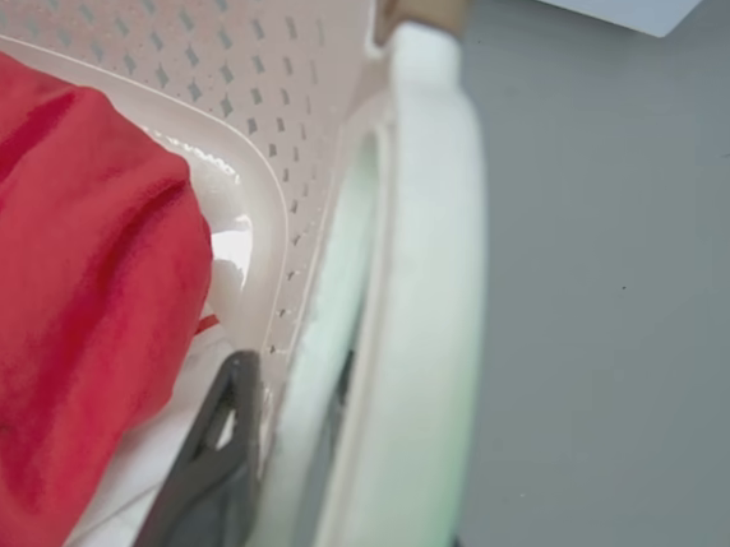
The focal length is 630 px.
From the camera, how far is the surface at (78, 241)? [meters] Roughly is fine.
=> 0.18
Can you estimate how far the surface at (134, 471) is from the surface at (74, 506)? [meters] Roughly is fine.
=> 0.02
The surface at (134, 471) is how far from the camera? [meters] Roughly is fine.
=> 0.18
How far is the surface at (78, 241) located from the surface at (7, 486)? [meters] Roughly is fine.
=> 0.07
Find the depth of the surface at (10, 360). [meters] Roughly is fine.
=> 0.16
